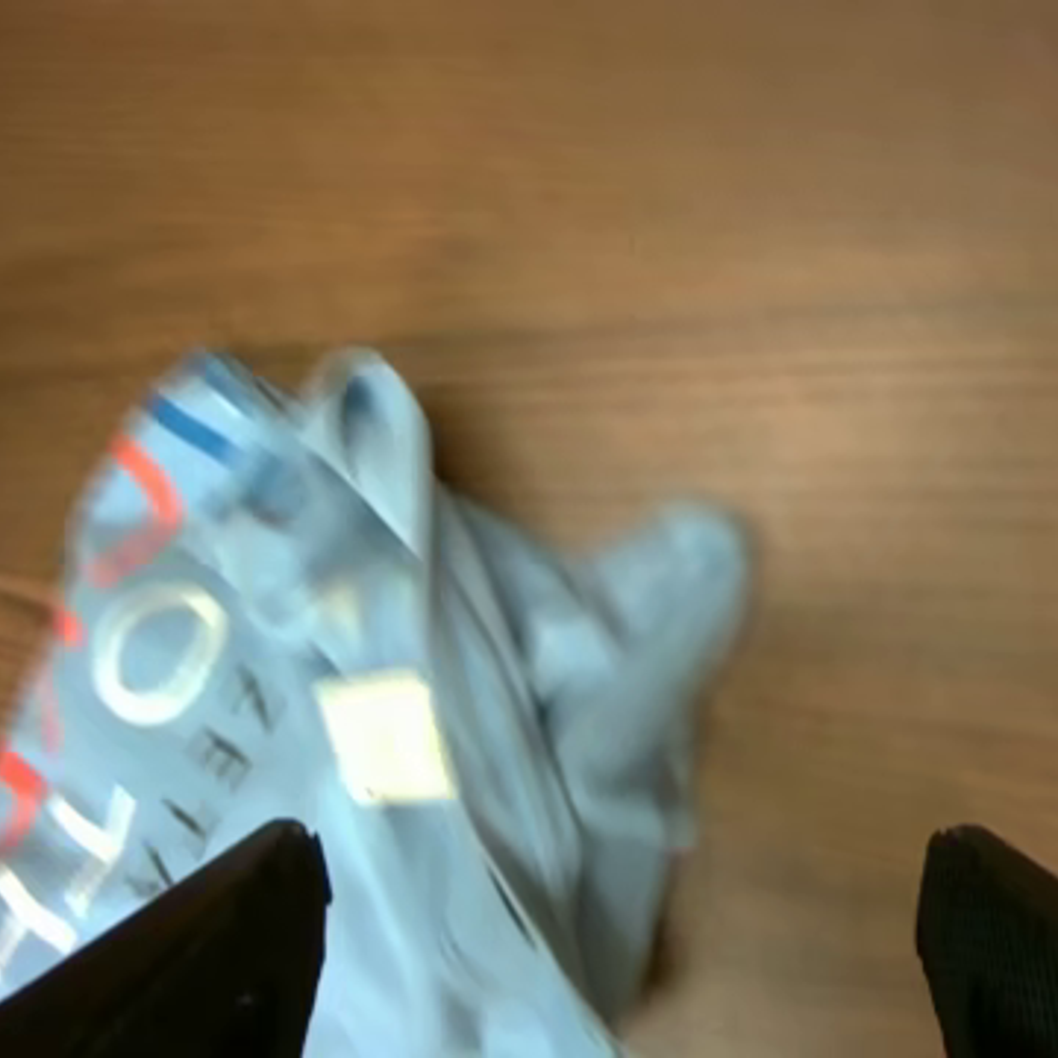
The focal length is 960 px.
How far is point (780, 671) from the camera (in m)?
0.278
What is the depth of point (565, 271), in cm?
29.2
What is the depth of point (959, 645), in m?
0.271
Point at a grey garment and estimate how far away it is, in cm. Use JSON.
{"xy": [292, 583], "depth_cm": 23.7}
